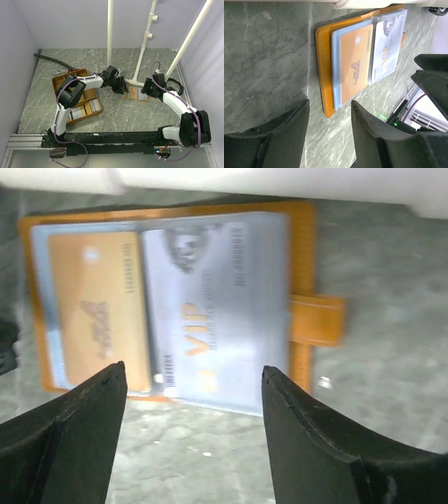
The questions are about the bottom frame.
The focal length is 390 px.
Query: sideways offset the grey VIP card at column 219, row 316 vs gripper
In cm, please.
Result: 1.1 cm to the right
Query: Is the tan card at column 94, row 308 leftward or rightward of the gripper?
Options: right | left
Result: left
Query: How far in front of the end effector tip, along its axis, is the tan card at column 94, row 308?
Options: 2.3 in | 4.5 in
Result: 2.3 in
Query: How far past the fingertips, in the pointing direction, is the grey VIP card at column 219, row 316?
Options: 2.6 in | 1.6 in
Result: 1.6 in
